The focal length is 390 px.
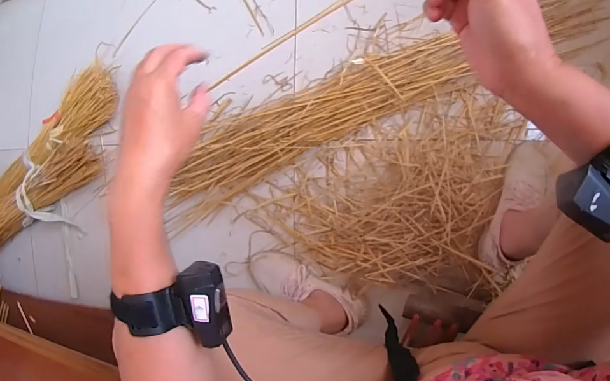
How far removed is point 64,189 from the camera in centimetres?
81.7

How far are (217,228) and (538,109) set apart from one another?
0.661 metres

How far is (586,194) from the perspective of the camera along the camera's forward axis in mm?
205

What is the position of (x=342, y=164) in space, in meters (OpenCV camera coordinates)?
(0.070, -0.049, 0.724)

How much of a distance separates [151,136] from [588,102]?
312mm

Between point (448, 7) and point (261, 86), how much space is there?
1.740 ft

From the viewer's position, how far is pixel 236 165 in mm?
719

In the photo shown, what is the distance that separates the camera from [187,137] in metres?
0.306

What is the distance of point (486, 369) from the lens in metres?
0.353

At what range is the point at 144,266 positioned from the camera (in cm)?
28.8

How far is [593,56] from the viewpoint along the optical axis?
23.70 inches

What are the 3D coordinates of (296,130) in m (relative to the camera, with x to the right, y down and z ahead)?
(-0.016, -0.108, 0.699)

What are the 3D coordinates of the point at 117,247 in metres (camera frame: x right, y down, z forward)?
(-0.148, 0.046, 0.284)

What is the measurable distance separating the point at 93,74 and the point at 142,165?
25.98 inches

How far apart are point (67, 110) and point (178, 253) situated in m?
0.439

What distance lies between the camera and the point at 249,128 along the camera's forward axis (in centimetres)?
72.8

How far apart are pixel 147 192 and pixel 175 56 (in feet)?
0.405

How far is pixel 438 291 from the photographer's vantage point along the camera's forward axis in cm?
65.1
